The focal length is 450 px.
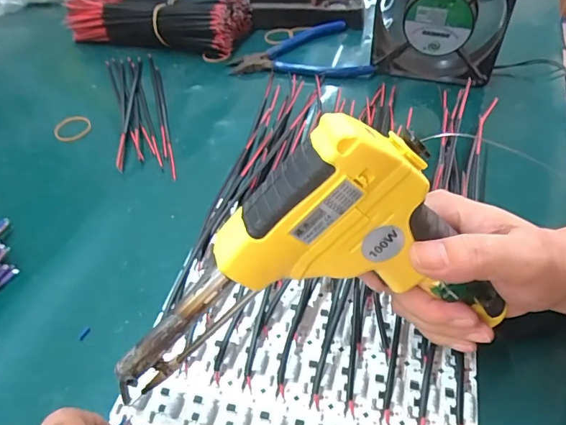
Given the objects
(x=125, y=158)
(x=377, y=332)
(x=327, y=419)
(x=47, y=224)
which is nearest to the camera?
(x=327, y=419)

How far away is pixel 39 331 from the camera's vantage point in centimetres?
28.5

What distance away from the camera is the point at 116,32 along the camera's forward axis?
537mm

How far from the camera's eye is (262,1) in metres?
0.545

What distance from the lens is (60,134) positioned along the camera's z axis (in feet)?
1.427

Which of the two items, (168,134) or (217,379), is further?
(168,134)

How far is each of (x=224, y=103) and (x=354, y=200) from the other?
0.304 meters

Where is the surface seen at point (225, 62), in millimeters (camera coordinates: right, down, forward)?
(-64, -169, 511)

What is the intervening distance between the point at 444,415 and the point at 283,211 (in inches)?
6.16

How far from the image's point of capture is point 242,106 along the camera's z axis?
446 mm

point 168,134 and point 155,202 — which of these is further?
point 168,134

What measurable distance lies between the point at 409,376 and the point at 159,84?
0.386m

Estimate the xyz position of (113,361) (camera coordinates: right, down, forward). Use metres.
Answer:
(-0.102, 0.090, 0.271)

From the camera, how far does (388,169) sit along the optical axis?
0.555 ft

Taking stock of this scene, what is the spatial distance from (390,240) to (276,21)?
0.444 metres

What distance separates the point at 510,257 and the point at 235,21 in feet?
1.461

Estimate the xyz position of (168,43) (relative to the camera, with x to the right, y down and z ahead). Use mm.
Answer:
(-131, -195, 527)

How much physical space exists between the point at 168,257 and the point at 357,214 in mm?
188

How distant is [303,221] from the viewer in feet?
0.573

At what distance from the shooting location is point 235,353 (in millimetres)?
268

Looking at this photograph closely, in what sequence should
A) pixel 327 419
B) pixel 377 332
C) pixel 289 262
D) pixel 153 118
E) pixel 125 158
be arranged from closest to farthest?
pixel 289 262 → pixel 327 419 → pixel 377 332 → pixel 125 158 → pixel 153 118

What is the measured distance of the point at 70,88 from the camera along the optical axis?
19.75 inches

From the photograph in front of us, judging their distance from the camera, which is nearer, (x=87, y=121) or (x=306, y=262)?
(x=306, y=262)
